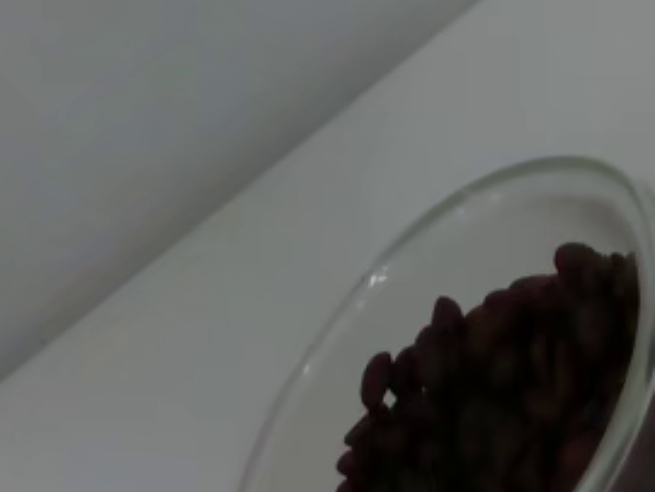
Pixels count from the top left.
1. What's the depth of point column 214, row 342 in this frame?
0.483 m.
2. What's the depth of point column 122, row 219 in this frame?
0.582 m.
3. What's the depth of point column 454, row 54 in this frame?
0.463 m.
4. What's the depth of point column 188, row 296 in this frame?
0.524 m.
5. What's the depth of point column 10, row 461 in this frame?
0.572 m.
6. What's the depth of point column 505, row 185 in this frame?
0.229 m.
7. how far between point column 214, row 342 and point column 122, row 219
0.116 m.
